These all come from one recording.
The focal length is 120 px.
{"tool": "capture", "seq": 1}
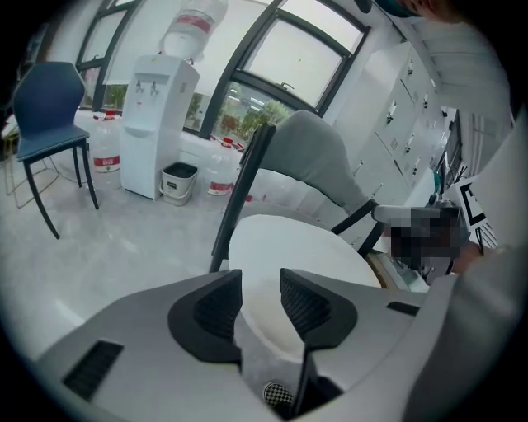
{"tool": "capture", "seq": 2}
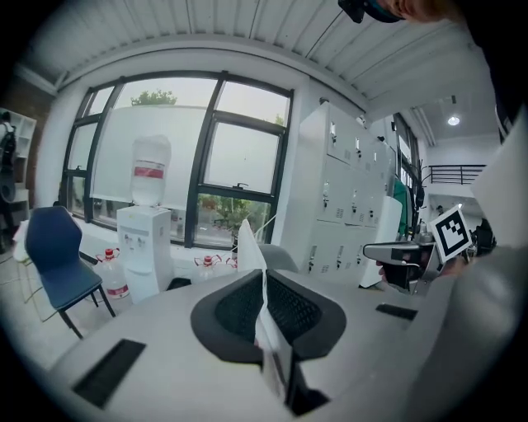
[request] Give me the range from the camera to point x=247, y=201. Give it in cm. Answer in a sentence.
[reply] Its depth is about 148.9 centimetres.
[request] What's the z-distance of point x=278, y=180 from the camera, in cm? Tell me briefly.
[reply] Looks like 147.1 centimetres.
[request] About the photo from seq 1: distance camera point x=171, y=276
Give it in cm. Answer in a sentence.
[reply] The depth is 47.4 centimetres.
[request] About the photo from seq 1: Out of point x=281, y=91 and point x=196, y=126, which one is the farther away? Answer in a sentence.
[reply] Point x=196, y=126 is further away.
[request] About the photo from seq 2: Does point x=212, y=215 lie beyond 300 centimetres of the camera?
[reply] no
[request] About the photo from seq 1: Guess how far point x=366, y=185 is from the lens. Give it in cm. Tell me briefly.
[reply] Maybe 69.3 centimetres.
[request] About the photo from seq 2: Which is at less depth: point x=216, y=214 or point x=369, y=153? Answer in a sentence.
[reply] I'd say point x=369, y=153.
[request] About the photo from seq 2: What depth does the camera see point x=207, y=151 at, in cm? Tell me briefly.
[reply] 126.1 centimetres from the camera.
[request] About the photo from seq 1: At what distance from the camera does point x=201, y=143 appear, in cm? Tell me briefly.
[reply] 90.6 centimetres from the camera.
